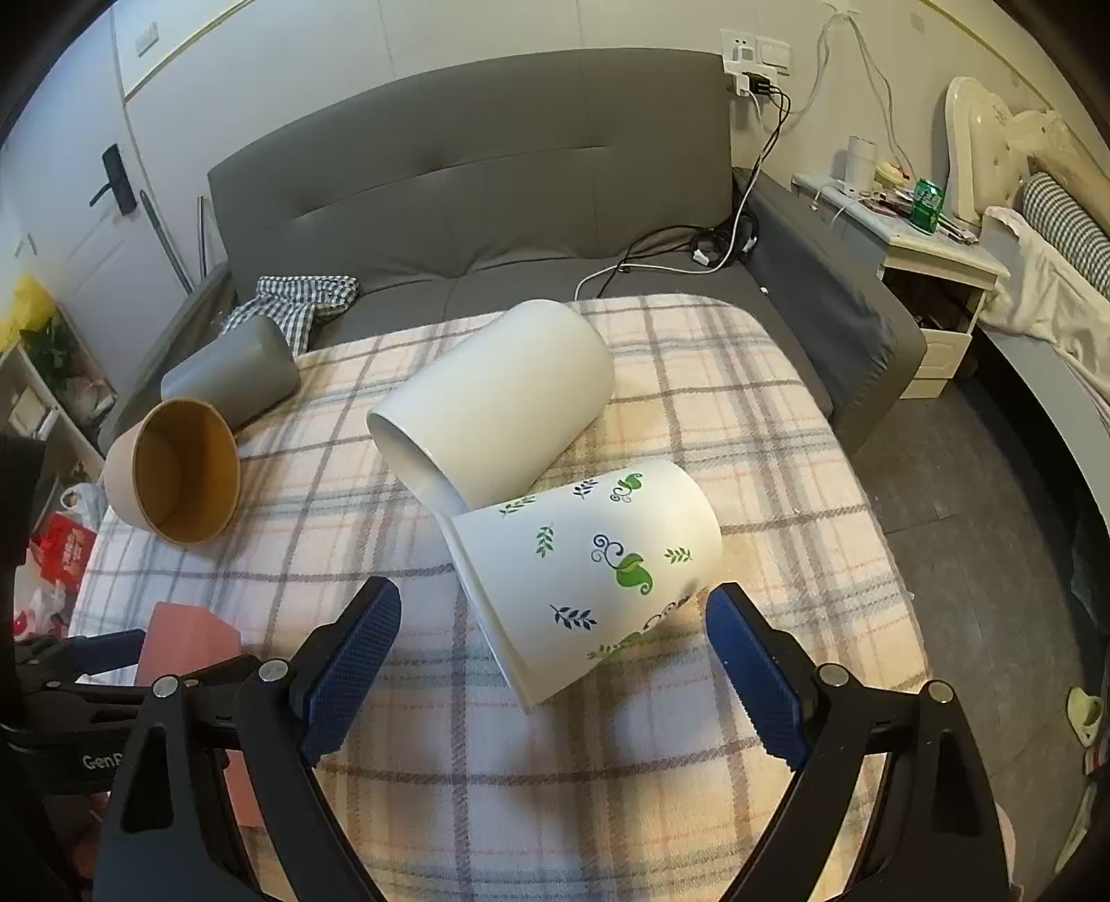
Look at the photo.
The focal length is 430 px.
- Do you know how wide the printed white cup at <572, 571> is (m)? Reply in plain English.
- It's about 0.053 m across.
- Range to the tan cup at <186, 477> (m)? Reply in plain English.
- The camera is 0.225 m from the tan cup at <186, 477>.
- Let me know the length of the plain white cup at <472, 430>. In m, please. Reply in plain English.
- Approximately 0.118 m.
- Can you estimate how wide the plain white cup at <472, 430> actually is (m)? Reply in plain English.
- It measures about 0.065 m.
- Which of these two is further from the camera: the printed white cup at <572, 571>, the plain white cup at <472, 430>? Reply in plain English.
- The plain white cup, I'd say.
